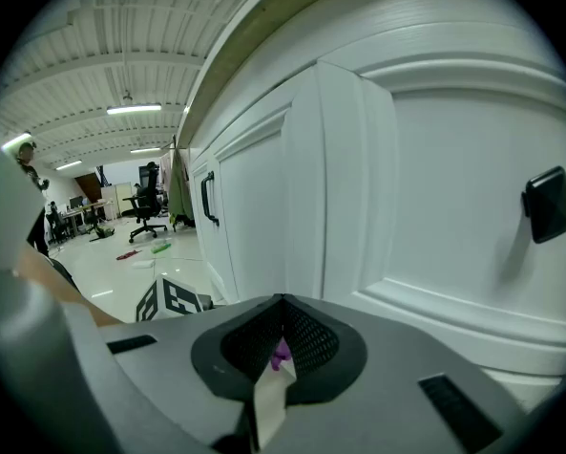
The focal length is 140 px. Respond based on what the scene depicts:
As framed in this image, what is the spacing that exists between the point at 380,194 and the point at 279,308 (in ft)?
0.334

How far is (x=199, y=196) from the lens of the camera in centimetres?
45.9

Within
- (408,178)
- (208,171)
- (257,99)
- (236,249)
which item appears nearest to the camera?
(408,178)

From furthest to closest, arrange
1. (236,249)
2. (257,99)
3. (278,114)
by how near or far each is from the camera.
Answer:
(236,249)
(257,99)
(278,114)

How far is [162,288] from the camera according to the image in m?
0.120

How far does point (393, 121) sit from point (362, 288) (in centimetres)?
11.4

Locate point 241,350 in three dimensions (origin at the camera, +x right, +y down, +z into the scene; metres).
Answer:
(-0.022, 0.066, 0.062)

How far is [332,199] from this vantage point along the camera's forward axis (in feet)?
0.336

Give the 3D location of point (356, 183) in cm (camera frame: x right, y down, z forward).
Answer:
(4.8, -2.8, 8.6)

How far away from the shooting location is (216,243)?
15.28 inches

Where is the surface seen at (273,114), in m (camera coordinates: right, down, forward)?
(-0.010, -0.116, 0.126)

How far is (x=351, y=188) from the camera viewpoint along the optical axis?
0.294 ft

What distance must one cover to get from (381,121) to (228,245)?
1.064 feet

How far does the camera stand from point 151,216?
5.919 ft

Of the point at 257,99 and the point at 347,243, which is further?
the point at 257,99

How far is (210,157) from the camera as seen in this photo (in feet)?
0.962

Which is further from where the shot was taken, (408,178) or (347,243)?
(347,243)

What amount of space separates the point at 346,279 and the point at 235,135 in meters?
0.233

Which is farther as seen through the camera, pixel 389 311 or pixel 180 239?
pixel 180 239

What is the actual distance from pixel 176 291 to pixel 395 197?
8.65 inches

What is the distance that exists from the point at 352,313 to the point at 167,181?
10.133 ft

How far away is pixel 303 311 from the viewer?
0.081 meters

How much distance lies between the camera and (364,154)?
3.05 inches
